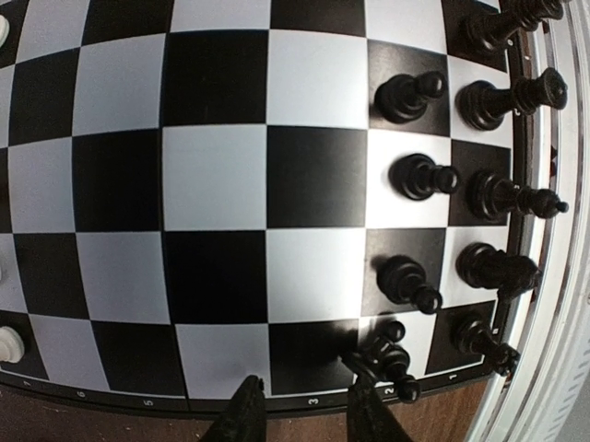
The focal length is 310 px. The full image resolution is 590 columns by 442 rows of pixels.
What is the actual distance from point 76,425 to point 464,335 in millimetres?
195

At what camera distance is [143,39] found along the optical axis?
0.252 ft

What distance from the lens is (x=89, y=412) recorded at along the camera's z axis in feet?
0.365

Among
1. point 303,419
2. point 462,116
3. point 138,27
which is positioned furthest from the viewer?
point 303,419

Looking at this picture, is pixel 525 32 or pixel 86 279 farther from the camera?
pixel 525 32

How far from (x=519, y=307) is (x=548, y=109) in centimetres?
10.8

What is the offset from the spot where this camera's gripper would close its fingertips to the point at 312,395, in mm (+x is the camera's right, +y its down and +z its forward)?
(2, 10, 14)

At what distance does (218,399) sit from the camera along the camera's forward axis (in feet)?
0.334

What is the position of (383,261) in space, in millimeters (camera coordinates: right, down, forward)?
(26, 10, 101)

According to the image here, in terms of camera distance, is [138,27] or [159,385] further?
[159,385]

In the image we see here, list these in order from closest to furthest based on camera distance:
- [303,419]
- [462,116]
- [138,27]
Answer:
[138,27]
[462,116]
[303,419]

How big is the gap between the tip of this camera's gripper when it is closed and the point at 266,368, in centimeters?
1.7

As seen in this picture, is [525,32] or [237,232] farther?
[525,32]

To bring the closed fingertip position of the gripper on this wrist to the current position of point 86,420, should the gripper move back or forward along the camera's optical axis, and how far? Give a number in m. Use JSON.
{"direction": "forward", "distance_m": 0.019}

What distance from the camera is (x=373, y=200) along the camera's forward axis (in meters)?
0.097

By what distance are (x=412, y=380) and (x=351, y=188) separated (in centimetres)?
6.9

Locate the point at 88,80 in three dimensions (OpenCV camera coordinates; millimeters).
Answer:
(-69, -48, 76)

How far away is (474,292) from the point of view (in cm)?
11.0

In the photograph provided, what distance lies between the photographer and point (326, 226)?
0.315 feet

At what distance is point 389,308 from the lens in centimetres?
10.5

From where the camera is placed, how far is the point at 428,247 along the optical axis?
4.05 inches

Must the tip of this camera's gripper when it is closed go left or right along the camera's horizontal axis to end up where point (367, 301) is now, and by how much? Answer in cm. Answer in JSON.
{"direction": "right", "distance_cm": 2.1}

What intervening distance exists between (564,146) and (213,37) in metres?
0.179

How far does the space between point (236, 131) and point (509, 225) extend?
109mm

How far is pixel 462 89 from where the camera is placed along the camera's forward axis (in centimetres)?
9.5

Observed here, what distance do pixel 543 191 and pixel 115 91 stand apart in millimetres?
135

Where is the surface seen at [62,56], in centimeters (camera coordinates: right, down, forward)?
(-8.2, -5.9, 7.2)
